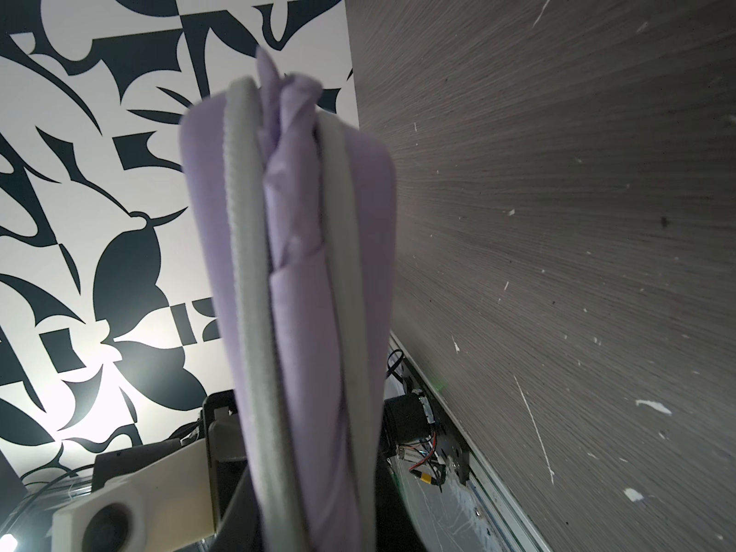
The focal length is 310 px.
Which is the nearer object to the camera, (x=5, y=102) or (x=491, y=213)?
(x=491, y=213)

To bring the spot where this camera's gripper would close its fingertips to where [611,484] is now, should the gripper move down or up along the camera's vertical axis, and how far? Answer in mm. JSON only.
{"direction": "down", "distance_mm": 69}

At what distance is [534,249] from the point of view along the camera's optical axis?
23.3 cm

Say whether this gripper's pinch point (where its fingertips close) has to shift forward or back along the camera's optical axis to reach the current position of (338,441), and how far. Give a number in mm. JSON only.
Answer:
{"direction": "back", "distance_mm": 39}

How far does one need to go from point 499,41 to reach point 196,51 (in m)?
0.548

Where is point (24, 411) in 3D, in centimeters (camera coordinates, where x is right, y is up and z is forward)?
(-77.2, -28.5, 59.8)

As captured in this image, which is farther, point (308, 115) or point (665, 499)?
point (665, 499)

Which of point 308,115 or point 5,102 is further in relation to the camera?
point 5,102

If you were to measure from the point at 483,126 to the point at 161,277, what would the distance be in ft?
2.104

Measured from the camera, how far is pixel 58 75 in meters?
0.472

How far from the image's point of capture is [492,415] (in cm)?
33.0

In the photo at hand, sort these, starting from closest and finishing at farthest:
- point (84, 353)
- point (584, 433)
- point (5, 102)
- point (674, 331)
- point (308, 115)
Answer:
point (308, 115), point (674, 331), point (584, 433), point (5, 102), point (84, 353)

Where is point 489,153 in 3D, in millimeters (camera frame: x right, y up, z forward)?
(93, 89, 257)

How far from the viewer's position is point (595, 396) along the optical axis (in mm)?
209

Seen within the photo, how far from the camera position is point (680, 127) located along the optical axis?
14.5cm

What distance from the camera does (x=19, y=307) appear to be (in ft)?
1.779

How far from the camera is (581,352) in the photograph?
0.698 feet

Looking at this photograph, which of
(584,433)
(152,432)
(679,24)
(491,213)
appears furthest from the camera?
(152,432)

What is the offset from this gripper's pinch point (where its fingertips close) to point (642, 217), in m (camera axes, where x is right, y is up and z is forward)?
(0.140, 0.077, 0.070)

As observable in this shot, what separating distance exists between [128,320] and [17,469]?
465mm

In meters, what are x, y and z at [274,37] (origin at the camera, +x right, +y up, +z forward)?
(-0.174, 0.408, 0.553)

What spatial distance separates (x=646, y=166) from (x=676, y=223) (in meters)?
0.027

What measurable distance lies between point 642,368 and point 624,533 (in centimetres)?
10.7

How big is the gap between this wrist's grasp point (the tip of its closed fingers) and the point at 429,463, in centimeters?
45.0

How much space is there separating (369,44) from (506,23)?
30.9cm

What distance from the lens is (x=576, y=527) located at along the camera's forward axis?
0.813 ft

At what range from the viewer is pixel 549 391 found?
247 millimetres
